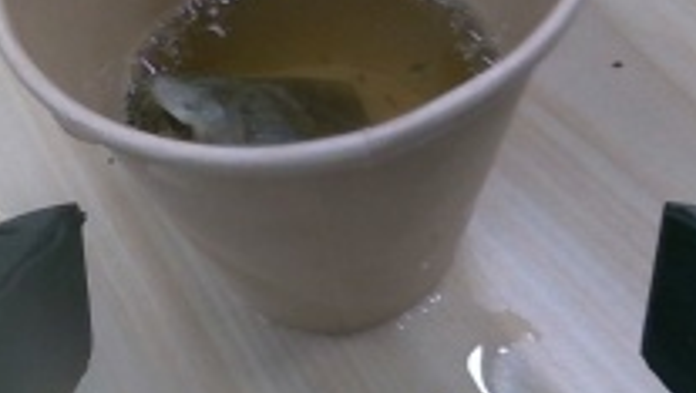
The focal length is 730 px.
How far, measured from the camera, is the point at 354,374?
0.141m

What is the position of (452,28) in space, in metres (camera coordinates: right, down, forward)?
(0.017, -0.028, 0.123)

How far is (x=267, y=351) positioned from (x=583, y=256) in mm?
66

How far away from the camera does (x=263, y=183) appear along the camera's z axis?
7.3 centimetres

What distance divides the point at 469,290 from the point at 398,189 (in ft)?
0.233

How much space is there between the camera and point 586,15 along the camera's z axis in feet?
0.591

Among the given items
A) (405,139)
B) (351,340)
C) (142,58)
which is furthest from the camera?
(351,340)

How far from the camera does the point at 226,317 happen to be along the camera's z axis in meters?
0.148

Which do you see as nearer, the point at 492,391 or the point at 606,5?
the point at 492,391

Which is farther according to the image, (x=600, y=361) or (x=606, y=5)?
(x=606, y=5)

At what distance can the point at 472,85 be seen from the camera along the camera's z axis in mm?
71

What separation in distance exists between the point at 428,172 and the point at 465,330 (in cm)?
7.0

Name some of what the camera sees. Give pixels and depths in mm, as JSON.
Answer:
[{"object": "tan paper cup", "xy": [304, 82], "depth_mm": 123}]

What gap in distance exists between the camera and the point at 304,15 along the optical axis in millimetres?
129

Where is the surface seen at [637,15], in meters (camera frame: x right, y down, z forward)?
(0.069, -0.043, 0.179)

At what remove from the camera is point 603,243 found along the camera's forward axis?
151mm

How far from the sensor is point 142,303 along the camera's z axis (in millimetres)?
150

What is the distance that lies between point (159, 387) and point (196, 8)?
0.240 ft
